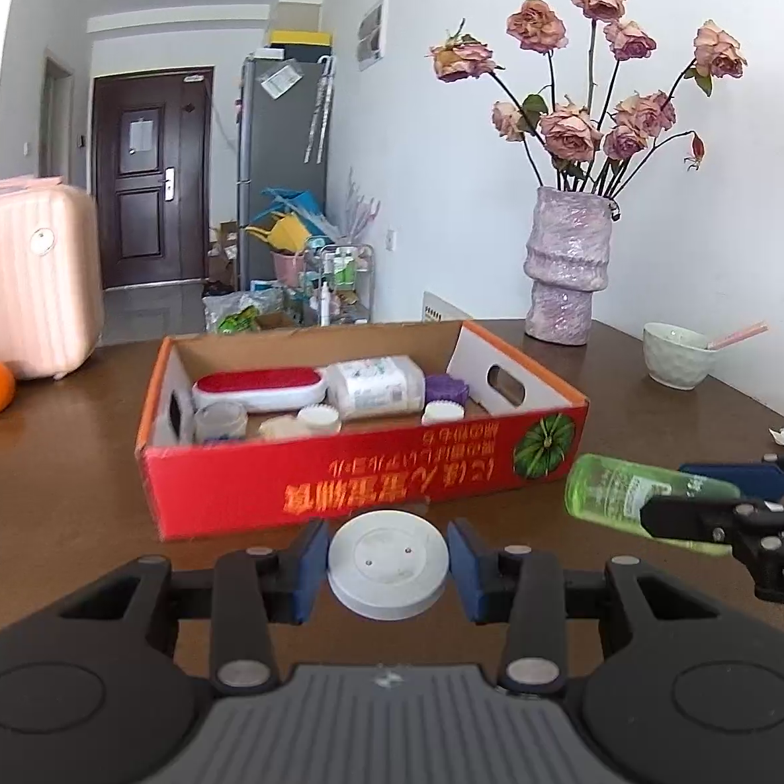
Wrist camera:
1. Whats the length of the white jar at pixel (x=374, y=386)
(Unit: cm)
It comes to about 9 cm.
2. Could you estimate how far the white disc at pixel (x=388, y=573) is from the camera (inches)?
Roughly 5 in from the viewpoint.
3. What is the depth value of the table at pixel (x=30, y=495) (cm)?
I'd estimate 31 cm.
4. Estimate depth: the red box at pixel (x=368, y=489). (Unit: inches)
Close to 13 in.
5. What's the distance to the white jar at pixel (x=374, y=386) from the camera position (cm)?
Estimated at 45 cm.
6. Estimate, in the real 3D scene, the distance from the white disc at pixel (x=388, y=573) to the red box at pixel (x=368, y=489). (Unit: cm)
Roughly 19 cm.
